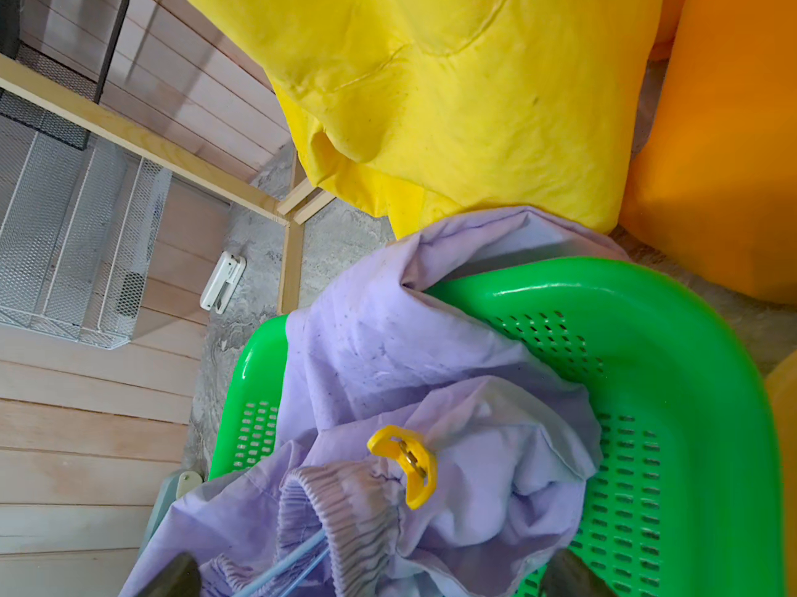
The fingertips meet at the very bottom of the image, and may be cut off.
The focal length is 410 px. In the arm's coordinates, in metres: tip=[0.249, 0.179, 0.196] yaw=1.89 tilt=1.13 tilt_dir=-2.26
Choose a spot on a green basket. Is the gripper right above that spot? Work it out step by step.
Green basket: pixel (680, 528)
Spot straight below the gripper: (378, 575)
Gap right in the picture ≈ 0.016 m
Gap up in the picture ≈ 0.010 m
Picture right, in the arm's axes = (cos(yaw), sin(yaw)) = (cos(1.89), sin(1.89)) = (-0.314, 0.949)
Picture up, in the arm's axes = (-sin(yaw), cos(yaw)) = (-0.949, -0.314)
Move = gap right × picture right + gap up × picture up = 0.016 × (-0.314, 0.949) + 0.010 × (-0.949, -0.314) = (-0.015, 0.012) m
Goal = tip + move = (0.249, 0.179) + (-0.015, 0.012) = (0.234, 0.191) m
Length of the move = √((-0.015)² + 0.012²) = 0.019 m
Lined up (within 0.02 m)? 0.019 < 0.02, so yes
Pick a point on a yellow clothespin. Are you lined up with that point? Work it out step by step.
Yellow clothespin: pixel (397, 443)
Spot straight below the gripper: (378, 575)
Gap right in the picture ≈ -0.051 m (measured in the arm's xy plane; from this camera angle, the point appears right of the landing spot)
Gap up in the picture ≈ 0.041 m
Picture right, in the arm's axes = (cos(yaw), sin(yaw)) = (cos(1.89), sin(1.89)) = (-0.314, 0.949)
Picture up, in the arm's axes = (-sin(yaw), cos(yaw)) = (-0.949, -0.314)
Move = gap right × picture right + gap up × picture up = -0.051 × (-0.314, 0.949) + 0.041 × (-0.949, -0.314) = (-0.023, -0.061) m
Goal = tip + move = (0.249, 0.179) + (-0.023, -0.061) = (0.226, 0.118) m
Length of the move = √((-0.023)² + (-0.061)²) = 0.065 m
Lined up (within 0.02 m)? 0.065 ≥ 0.02, so no
